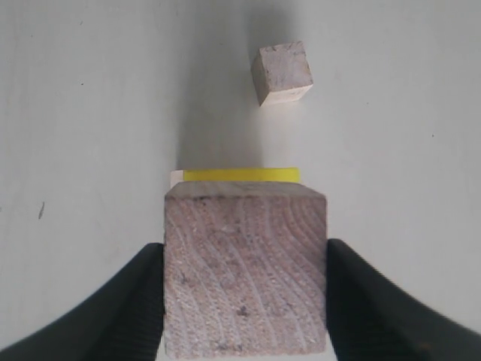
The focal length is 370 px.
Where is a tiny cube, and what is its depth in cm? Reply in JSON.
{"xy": [281, 71], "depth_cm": 30.7}
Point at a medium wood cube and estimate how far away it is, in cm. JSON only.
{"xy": [246, 244], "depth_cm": 10.3}
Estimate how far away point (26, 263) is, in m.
0.298
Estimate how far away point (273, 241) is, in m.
0.103
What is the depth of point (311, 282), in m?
0.104
